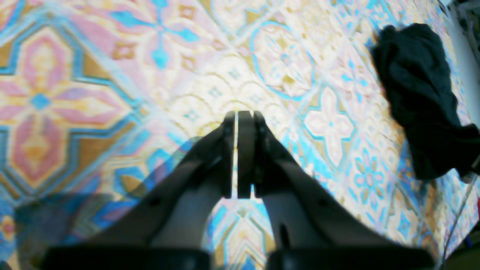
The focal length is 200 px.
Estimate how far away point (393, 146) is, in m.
0.299
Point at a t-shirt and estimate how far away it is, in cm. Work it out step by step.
Position in the image: (416, 93)
Edges: (399, 29), (453, 168)
Size in the image = sqrt((453 - 399)^2 + (168 - 29)^2) = 149 px
Actual size ≈ 23.9 cm
Depth = focal length * actual size / size in the image = 200 * 23.9 / 149 = 32.1 cm
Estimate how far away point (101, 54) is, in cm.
13.0
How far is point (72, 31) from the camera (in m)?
0.124
